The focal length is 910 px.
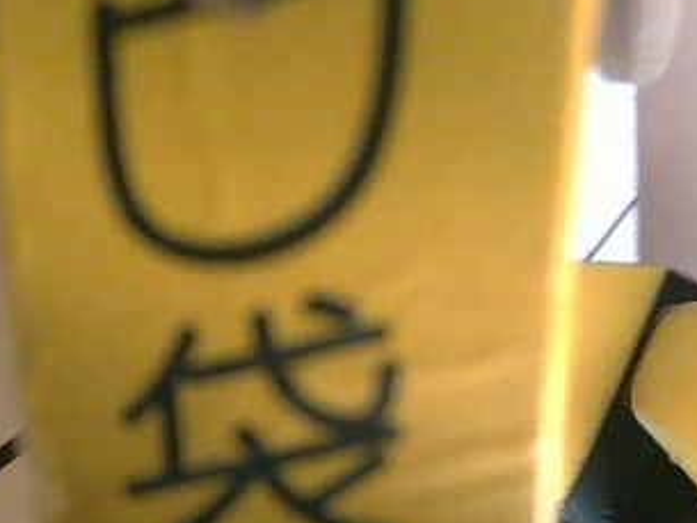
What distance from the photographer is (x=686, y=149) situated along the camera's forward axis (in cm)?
55.8

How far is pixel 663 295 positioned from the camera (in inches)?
7.98

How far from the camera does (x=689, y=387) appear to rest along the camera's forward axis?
0.111 meters

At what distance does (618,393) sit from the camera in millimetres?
199
